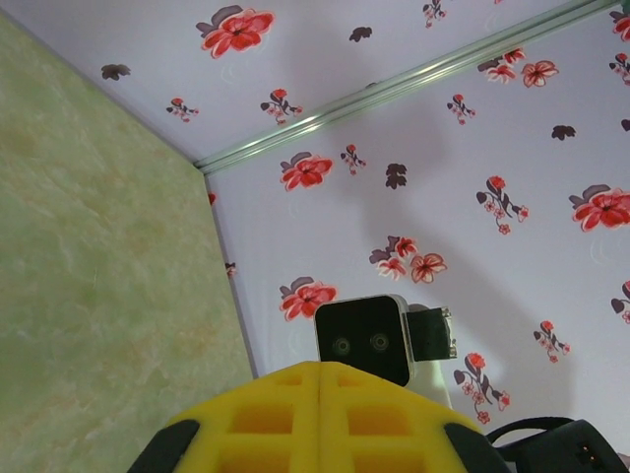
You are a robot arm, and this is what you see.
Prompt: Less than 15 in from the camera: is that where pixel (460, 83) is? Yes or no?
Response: No.

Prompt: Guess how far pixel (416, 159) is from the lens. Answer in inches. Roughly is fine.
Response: 32 in.

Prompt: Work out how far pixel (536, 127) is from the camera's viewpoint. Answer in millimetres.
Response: 764 mm.

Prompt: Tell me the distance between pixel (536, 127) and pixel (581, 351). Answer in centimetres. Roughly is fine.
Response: 43 cm.

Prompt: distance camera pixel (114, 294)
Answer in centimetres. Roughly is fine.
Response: 44 cm.

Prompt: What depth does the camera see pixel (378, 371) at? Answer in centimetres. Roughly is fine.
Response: 17 cm.

